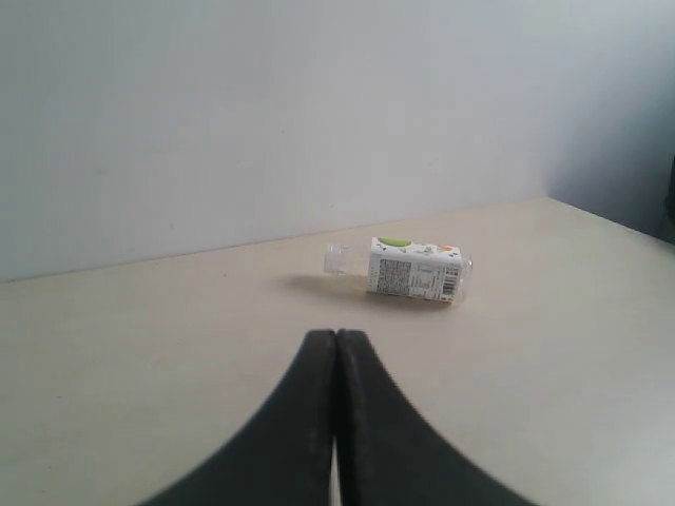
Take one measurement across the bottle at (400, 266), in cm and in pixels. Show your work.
Real span ≈ 18.0 cm
Endpoints: (325, 256), (469, 277)
Apparent span = √((469 − 325)² + (277 − 256)²) = 146 px
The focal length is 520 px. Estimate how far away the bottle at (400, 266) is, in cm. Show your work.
Distance = focal length × real span ÷ apparent span = 520 × 18.0 ÷ 146 = 64.1 cm
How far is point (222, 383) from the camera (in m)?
0.47
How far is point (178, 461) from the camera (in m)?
0.39
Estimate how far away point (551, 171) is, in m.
1.07
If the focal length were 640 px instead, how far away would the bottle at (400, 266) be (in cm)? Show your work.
Distance = focal length × real span ÷ apparent span = 640 × 18.0 ÷ 146 = 78.9 cm
